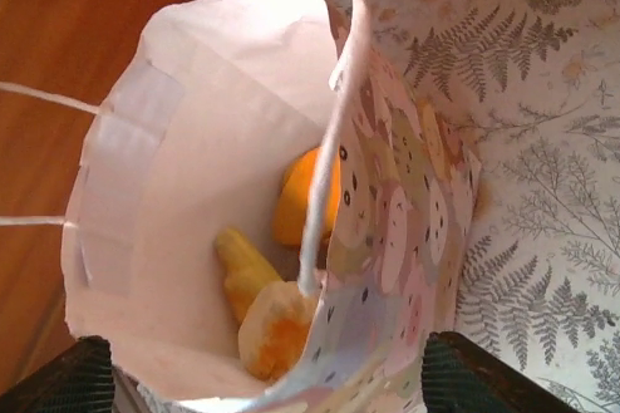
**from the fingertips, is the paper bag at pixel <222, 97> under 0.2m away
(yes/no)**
no

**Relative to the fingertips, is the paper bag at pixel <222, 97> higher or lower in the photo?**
higher

